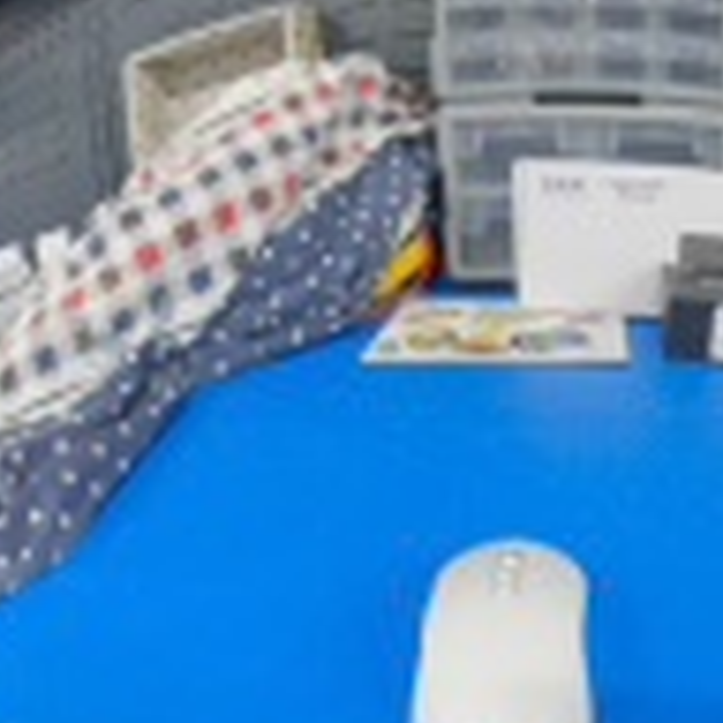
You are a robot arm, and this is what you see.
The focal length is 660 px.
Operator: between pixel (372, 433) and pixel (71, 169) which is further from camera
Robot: Pixel (71, 169).
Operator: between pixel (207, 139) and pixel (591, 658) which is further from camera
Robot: Pixel (207, 139).
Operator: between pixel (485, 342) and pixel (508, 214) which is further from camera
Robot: Pixel (508, 214).
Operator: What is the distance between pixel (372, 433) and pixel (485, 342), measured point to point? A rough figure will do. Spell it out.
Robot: One hundred fifty-six millimetres.
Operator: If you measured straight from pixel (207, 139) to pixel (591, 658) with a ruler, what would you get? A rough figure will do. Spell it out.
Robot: Five hundred sixty-five millimetres.
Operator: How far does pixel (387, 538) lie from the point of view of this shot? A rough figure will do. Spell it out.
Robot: Three hundred eighteen millimetres.
